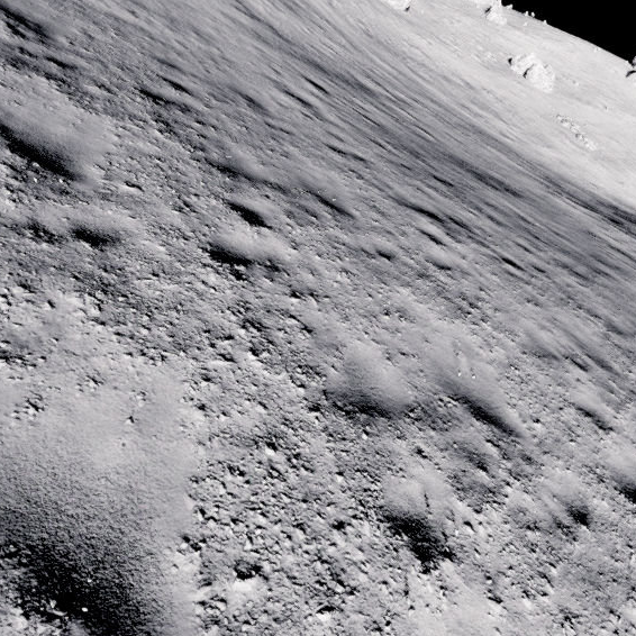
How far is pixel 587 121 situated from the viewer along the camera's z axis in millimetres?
50279

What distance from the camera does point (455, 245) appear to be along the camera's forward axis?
25.2ft

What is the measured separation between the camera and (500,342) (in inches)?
222

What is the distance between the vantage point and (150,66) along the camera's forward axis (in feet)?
23.0

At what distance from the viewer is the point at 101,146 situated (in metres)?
4.45

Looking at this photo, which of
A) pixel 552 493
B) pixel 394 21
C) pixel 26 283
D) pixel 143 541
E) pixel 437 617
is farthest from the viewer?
pixel 394 21

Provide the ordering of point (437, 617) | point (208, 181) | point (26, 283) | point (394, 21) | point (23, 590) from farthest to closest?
1. point (394, 21)
2. point (208, 181)
3. point (26, 283)
4. point (437, 617)
5. point (23, 590)

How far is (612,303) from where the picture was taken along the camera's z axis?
981 cm

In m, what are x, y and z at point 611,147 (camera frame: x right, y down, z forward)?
(38.31, -22.22, 48.33)

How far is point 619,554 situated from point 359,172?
7635 mm

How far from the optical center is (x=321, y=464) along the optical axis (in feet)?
9.68

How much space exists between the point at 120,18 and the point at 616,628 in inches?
518

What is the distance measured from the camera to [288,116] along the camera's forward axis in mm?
8885

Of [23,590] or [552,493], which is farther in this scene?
[552,493]

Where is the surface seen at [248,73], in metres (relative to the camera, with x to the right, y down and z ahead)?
(-1.94, -6.81, 10.06)

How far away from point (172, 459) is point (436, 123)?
22.6 meters

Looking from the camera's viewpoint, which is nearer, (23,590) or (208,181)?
(23,590)

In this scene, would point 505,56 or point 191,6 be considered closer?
point 191,6

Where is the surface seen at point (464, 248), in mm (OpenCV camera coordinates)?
(3120, -1472, 7789)

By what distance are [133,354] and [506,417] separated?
13.9 ft

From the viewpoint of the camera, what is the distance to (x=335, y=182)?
7168 mm

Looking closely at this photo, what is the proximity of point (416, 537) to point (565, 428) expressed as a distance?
3.24 metres

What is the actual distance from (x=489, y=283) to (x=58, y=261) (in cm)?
684
